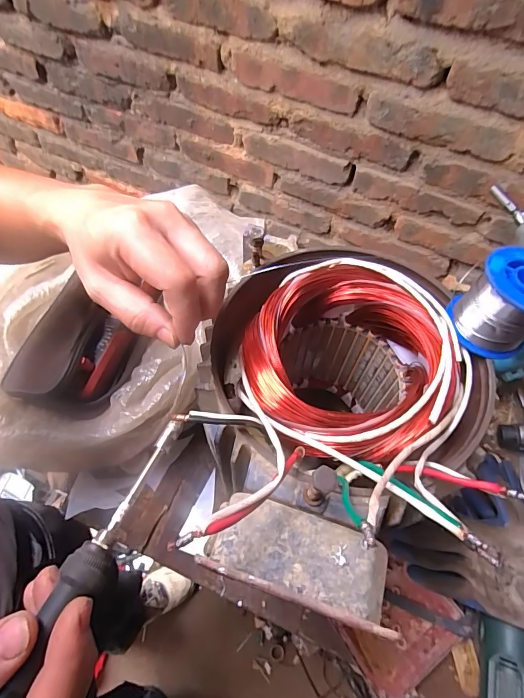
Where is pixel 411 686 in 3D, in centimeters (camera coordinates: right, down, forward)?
(14.9, 33.4, 41.1)

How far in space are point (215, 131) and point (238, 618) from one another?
4.064 ft

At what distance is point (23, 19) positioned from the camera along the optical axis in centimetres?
78.0

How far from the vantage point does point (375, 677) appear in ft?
1.347

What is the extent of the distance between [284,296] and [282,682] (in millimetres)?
1159

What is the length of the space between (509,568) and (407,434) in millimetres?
272

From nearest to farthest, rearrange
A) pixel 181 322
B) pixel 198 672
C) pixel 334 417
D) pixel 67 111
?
1. pixel 181 322
2. pixel 334 417
3. pixel 67 111
4. pixel 198 672

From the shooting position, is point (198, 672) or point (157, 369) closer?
point (157, 369)

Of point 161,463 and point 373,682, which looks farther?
point 161,463

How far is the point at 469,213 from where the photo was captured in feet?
2.184

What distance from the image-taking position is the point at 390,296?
335 mm

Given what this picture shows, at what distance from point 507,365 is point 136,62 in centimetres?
85.1

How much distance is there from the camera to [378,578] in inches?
9.49

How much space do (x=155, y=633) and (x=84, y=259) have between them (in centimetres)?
119.5

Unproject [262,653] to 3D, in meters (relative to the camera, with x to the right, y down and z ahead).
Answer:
(-0.001, 0.807, 1.093)

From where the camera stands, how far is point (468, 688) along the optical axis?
415 mm

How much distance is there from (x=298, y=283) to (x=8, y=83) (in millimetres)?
1102

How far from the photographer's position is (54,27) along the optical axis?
761 mm

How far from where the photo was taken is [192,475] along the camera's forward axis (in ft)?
1.715

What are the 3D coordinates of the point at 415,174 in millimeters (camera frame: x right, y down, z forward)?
(264, -305, 659)

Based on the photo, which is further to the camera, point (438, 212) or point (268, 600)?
point (438, 212)

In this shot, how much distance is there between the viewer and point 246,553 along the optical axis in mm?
240

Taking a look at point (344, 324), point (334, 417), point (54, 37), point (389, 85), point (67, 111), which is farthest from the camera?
point (67, 111)
